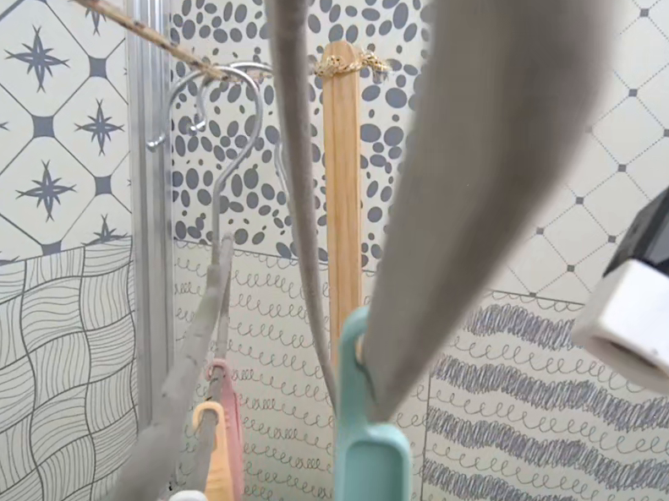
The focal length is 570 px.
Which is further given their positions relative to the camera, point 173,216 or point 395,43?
point 173,216

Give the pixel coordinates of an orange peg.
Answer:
[220, 469]

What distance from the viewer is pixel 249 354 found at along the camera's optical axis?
656 mm

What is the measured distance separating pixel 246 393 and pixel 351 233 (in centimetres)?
27.6

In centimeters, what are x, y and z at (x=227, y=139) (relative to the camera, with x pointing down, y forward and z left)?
(-11.2, 62.3, 11.5)

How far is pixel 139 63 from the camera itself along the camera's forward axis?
62.8cm

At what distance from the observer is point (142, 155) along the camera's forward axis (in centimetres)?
64.5

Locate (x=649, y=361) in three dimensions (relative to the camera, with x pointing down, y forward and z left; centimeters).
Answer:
(2.7, 14.5, -8.3)

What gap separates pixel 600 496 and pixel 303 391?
31.5 centimetres

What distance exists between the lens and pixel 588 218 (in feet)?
1.573

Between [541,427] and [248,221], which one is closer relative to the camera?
[541,427]

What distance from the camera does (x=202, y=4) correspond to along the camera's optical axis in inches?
23.98

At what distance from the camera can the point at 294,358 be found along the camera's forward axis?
63.1 cm

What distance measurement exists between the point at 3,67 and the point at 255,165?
23.5 cm

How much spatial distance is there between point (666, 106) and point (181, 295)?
53.0 centimetres

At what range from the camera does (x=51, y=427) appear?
22.94 inches

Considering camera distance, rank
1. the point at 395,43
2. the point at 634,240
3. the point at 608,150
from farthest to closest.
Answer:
the point at 395,43
the point at 608,150
the point at 634,240

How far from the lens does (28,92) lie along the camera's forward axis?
0.526m
